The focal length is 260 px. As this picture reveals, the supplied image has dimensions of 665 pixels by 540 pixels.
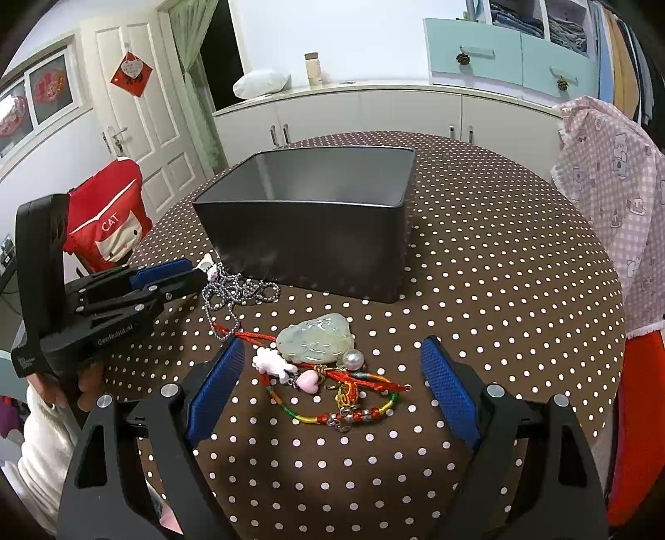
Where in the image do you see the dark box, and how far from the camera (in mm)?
[315, 216], 130 mm

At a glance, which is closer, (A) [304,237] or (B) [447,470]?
(B) [447,470]

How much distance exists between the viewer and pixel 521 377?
0.10 meters

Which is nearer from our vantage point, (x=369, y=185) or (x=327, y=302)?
(x=369, y=185)

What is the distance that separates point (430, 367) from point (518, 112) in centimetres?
96.0

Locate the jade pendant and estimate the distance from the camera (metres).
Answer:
(315, 341), 0.137 metres

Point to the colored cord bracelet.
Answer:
[349,408]

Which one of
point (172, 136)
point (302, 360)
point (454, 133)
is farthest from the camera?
point (172, 136)

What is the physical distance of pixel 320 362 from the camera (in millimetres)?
130

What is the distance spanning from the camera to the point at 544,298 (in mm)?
134

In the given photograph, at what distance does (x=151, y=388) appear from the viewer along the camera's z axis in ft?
0.43

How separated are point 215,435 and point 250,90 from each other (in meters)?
1.51

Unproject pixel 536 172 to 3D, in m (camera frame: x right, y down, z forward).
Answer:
(0.768, -0.370, 0.682)

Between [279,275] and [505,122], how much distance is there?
36.89 inches

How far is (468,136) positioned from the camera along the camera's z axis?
732mm

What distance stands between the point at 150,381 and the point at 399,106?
983 mm

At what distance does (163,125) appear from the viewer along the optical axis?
56.58 inches

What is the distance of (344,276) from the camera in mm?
154

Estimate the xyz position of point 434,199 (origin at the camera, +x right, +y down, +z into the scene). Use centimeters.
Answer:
(10.2, -7.1, 23.5)

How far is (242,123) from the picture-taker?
1.02 m
